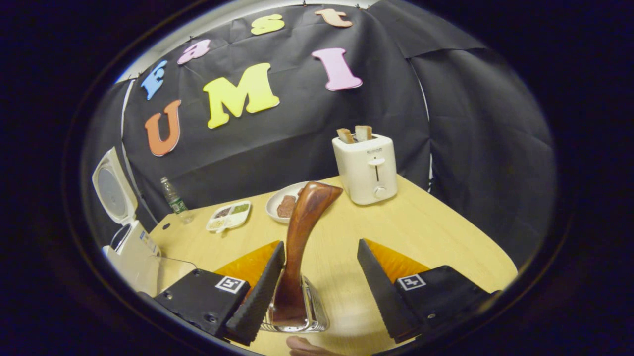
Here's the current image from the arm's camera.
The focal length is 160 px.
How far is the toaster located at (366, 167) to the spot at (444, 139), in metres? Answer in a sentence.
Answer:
The spot at (444, 139) lies at a distance from the toaster located at (366, 167) of about 0.617 m.
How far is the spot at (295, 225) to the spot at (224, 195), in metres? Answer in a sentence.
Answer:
The spot at (224, 195) lies at a distance from the spot at (295, 225) of about 0.729 m.
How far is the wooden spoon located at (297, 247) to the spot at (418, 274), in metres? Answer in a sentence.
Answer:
The spot at (418, 274) lies at a distance from the wooden spoon located at (297, 247) of about 0.086 m.
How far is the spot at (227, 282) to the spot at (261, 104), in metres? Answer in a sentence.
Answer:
The spot at (261, 104) lies at a distance from the spot at (227, 282) of about 0.708 m.
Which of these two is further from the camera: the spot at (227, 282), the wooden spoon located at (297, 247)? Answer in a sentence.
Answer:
Of the spot at (227, 282) and the wooden spoon located at (297, 247), the one sitting further away is the wooden spoon located at (297, 247).
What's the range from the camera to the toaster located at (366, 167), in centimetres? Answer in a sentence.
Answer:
The toaster located at (366, 167) is at a depth of 32.6 cm.
